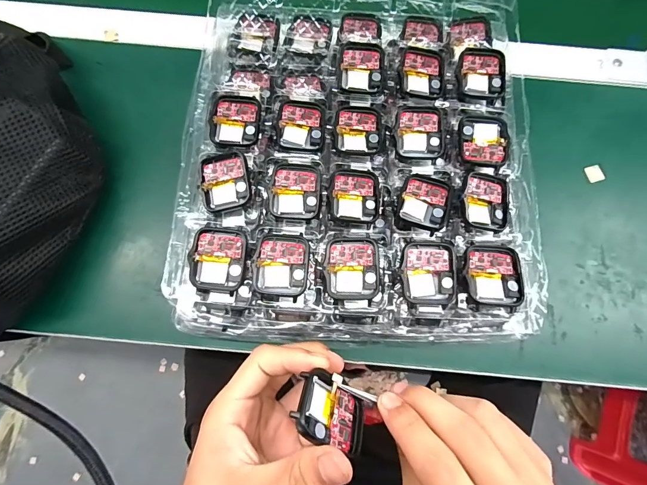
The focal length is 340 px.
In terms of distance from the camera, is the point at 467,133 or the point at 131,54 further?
the point at 131,54

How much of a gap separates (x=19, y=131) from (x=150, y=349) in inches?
34.16

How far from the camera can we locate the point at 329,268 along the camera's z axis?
244mm

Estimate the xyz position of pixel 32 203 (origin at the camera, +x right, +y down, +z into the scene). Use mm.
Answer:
(-223, -30, 263)

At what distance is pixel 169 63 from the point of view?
0.377 meters

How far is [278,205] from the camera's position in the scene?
257 mm

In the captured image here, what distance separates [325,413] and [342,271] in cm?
9.1

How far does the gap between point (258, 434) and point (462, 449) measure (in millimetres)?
121

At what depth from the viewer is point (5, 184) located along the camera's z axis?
252 millimetres

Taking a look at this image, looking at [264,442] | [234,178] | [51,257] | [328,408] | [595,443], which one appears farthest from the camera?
[595,443]

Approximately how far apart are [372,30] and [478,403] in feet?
0.998

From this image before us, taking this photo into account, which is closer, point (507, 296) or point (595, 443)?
point (507, 296)

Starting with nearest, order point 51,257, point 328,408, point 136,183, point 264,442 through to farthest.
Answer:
point 328,408
point 264,442
point 51,257
point 136,183

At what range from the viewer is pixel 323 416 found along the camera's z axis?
0.630ft

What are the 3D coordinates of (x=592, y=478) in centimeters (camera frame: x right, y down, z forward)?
(71.5, 62.5, 93.3)

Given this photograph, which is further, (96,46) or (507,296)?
(96,46)

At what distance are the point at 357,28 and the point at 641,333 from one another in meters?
0.368

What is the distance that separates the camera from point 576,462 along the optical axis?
37.37 inches

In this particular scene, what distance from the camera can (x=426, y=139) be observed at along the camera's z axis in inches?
10.61

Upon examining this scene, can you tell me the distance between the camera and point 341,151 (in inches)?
10.53

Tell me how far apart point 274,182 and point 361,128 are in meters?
0.084

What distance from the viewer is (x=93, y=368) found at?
0.944m

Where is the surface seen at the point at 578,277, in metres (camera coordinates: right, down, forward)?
(0.232, 0.031, 0.312)
